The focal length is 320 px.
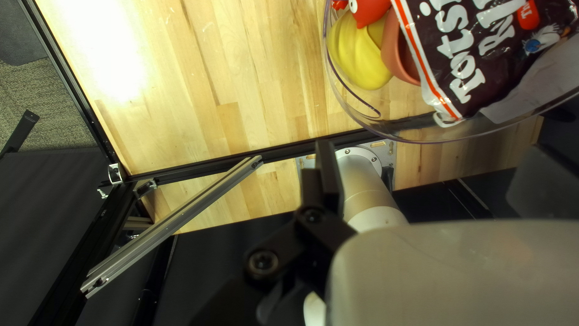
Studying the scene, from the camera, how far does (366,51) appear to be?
1.118 ft

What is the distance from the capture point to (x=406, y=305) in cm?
6.2

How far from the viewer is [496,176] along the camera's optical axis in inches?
27.98

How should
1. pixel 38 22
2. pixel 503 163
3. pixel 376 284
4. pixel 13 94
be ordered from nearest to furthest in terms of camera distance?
pixel 376 284 < pixel 38 22 < pixel 503 163 < pixel 13 94

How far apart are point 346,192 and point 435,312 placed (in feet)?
1.38

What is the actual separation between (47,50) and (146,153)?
0.20m

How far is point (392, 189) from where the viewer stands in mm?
644

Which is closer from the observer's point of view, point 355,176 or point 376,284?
point 376,284

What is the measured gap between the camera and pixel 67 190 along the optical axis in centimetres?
120.1

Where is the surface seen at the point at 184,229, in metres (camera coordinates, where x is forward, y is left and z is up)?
(0.642, 0.206, -0.136)

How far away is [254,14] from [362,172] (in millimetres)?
282

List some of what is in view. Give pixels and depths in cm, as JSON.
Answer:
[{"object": "dark candy bag", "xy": [476, 61], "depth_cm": 27.9}]

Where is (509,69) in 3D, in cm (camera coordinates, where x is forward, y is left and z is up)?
(29.4, -20.4, 8.4)

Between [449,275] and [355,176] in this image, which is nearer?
[449,275]

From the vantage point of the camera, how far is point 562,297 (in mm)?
62

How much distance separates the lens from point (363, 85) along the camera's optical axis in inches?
14.34

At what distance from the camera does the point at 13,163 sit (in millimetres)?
1460

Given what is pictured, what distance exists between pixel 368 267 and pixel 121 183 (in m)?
0.57
